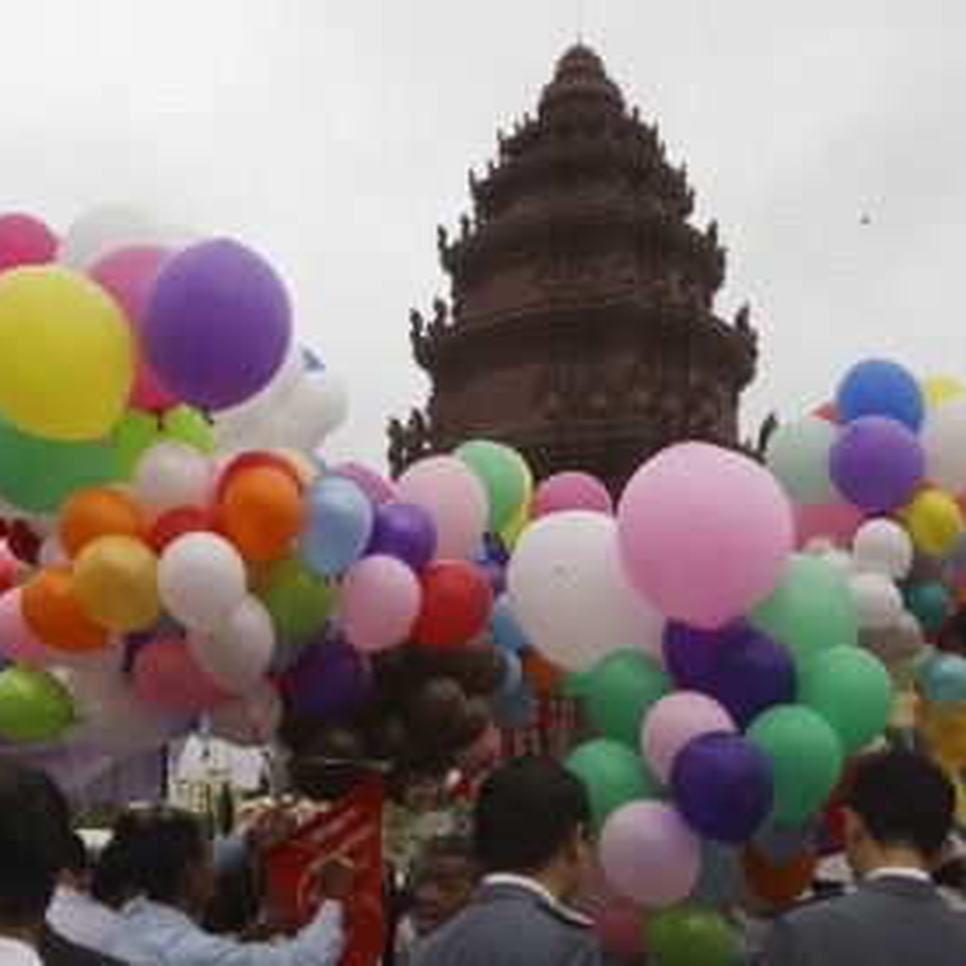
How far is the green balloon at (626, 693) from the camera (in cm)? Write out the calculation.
Edges: (646, 654), (598, 736)
Physical size ≈ 29.9 cm
Apparent size = √((646 − 598)² + (736 − 654)²) = 95 px
Focal length ≈ 1460 px
Distance = focal length × physical size ÷ apparent size = 1460 × 29.9 ÷ 95 = 459.5 cm
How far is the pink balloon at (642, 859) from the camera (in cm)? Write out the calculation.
Edges: (648, 799), (648, 907)
Physical size ≈ 31.3 cm
Apparent size = 907 − 799 = 108 px
Distance = focal length × physical size ÷ apparent size = 1460 × 31.3 ÷ 108 = 423.1 cm
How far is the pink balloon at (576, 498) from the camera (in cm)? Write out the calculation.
Edges: (529, 506), (612, 500)
Physical size ≈ 39.4 cm
Apparent size = √((612 − 529)² + (506 − 500)²) = 83 px
Distance = focal length × physical size ÷ apparent size = 1460 × 39.4 ÷ 83 = 693.1 cm
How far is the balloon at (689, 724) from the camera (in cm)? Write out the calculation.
Edges: (648, 770), (724, 707)
Physical size ≈ 28.9 cm
Apparent size = √((724 − 648)² + (770 − 707)²) = 99 px
Distance = focal length × physical size ÷ apparent size = 1460 × 28.9 ÷ 99 = 426.2 cm
